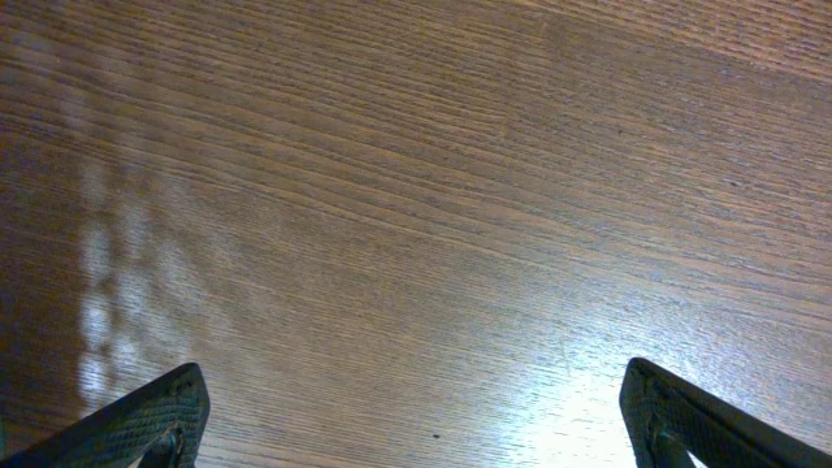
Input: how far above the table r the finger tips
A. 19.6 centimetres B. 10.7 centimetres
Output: B.
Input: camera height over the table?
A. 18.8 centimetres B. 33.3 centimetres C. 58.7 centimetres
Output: A.
